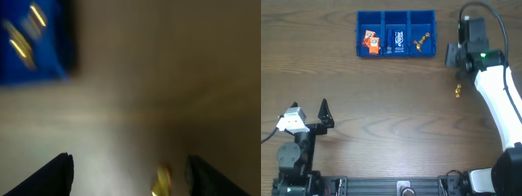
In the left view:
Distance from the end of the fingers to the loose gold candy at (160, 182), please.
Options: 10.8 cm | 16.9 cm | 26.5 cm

16.9 cm

